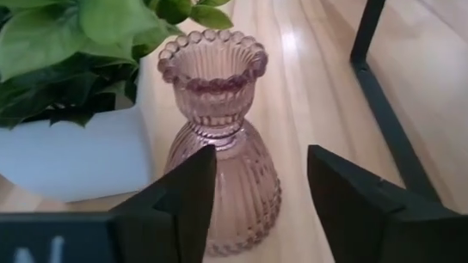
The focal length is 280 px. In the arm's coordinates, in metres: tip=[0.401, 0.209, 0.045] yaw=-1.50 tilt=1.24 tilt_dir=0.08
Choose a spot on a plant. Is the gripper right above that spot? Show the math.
Plant: at (63, 151)
Spot straight below the gripper: (262, 203)
Gap right in the picture ≈ -0.086 m
Gap up in the picture ≈ 0.008 m
Picture right, in the arm's axes = (cos(yaw), sin(yaw)) = (cos(-1.50), sin(-1.50)) = (0.071, -0.997)
Picture up, in the arm's axes = (-sin(yaw), cos(yaw)) = (0.997, 0.071)
Move = gap right × picture right + gap up × picture up = -0.086 × (0.071, -0.997) + 0.008 × (0.997, 0.071) = (0.002, 0.086) m
New position = tip + move = (0.401, 0.209) + (0.002, 0.086) = (0.403, 0.295) m
Length of the move = √(0.002² + 0.086²) = 0.086 m
Lined up (within 0.02 m)? 0.086 ≥ 0.02, so no
